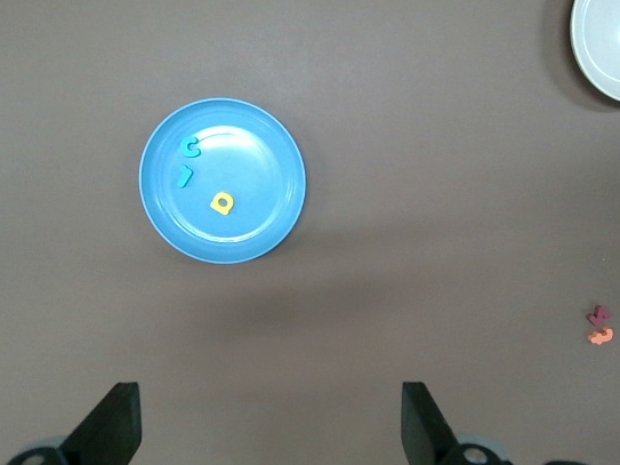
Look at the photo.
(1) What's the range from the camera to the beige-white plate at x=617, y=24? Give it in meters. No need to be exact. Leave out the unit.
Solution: 0.53
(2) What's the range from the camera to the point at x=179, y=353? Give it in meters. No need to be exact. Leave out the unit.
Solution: 0.59
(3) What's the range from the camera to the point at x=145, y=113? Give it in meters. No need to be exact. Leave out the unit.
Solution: 0.53
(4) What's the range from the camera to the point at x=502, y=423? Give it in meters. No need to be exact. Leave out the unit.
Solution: 0.64
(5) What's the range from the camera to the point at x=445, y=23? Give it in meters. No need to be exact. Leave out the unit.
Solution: 0.52
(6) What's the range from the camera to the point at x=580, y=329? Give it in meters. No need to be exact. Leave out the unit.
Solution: 0.61
